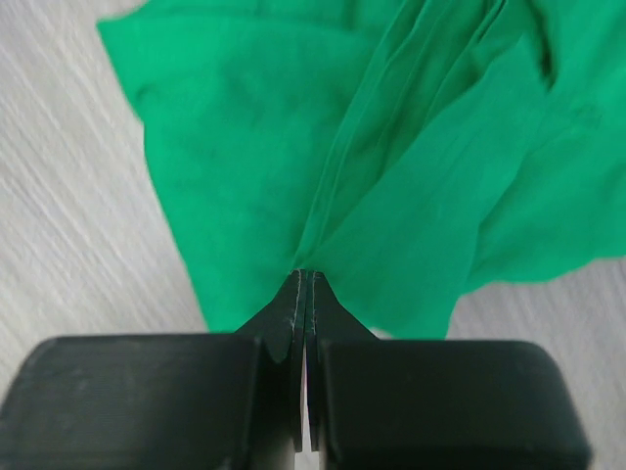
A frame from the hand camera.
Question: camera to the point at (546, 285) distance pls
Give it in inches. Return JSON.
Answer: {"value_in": 8.6}

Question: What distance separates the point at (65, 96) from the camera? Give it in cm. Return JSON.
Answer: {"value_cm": 18.7}

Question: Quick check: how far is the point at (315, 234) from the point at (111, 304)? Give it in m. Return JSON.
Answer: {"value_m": 0.129}

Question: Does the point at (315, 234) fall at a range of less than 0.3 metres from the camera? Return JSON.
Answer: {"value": true}

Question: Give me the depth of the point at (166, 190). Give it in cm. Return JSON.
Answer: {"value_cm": 17.1}

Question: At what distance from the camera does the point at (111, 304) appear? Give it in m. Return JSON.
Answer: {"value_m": 0.214}

